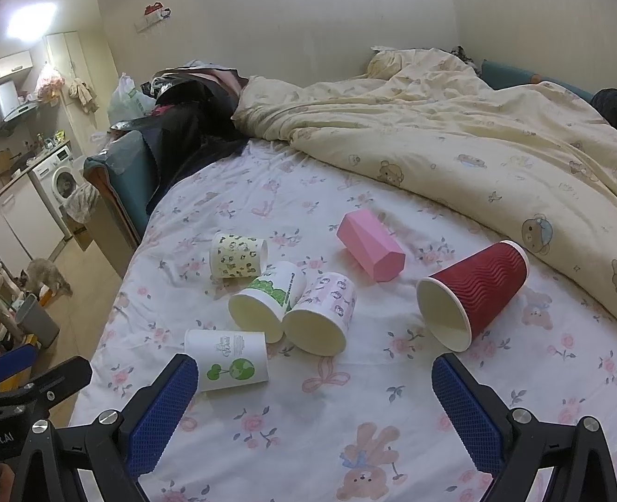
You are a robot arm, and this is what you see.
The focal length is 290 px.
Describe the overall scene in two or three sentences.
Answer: Several paper cups lie on their sides on a bed covered with a pale printed sheet, with a rumpled duvet pushed toward the back. A kitchen area with a washing machine is visible in the background on the left. Two dark gripper fingers with blue pads reach in from the bottom of the view.
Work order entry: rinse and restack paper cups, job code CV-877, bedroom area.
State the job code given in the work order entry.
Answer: CV-877
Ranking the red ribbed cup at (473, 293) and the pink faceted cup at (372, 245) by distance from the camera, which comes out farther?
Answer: The pink faceted cup
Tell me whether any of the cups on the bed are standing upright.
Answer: No, the cups are all lying on their sides.
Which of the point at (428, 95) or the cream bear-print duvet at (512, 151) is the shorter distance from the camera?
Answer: The cream bear-print duvet at (512, 151)
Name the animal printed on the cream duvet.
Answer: A bear
